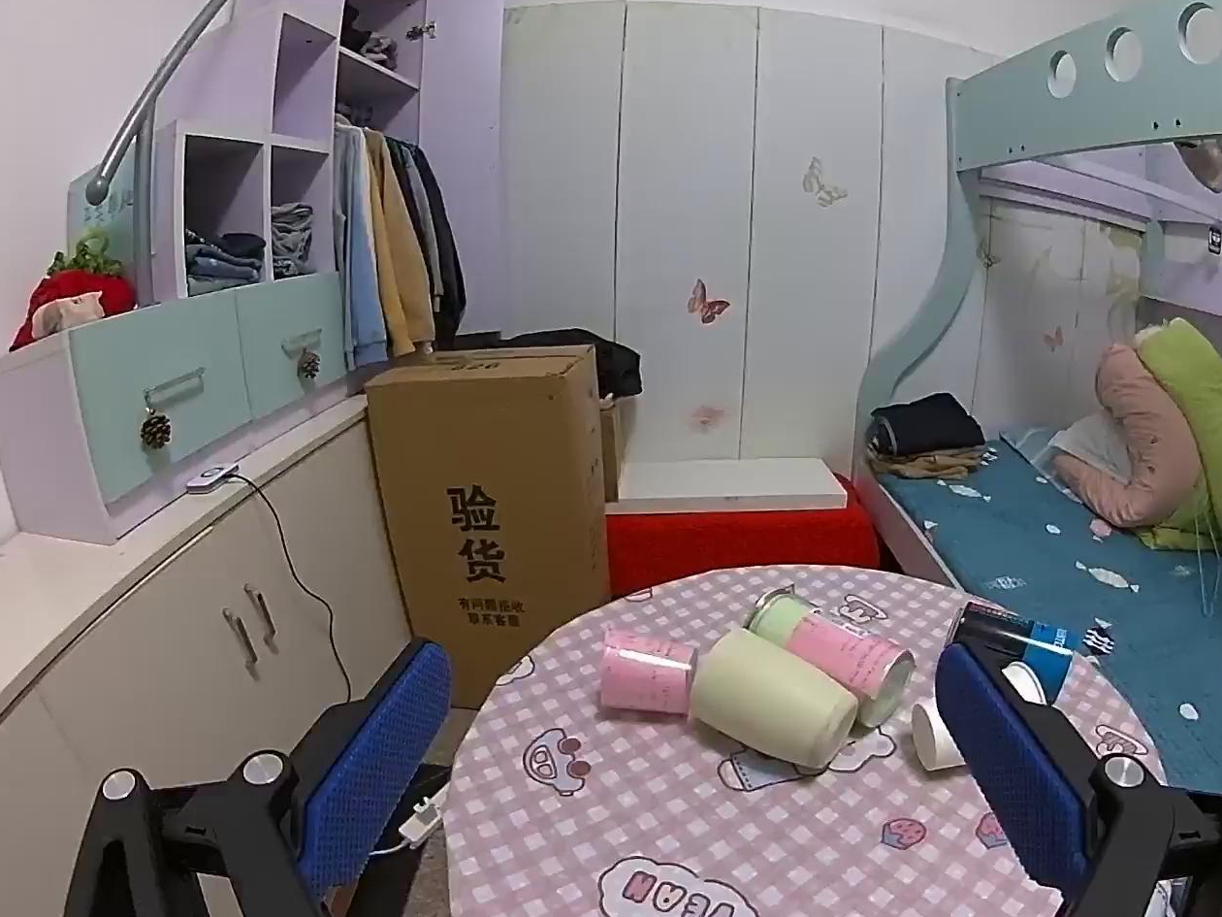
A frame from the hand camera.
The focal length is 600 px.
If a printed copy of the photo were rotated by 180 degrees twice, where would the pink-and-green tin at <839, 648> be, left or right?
right

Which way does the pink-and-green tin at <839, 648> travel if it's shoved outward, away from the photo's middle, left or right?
right

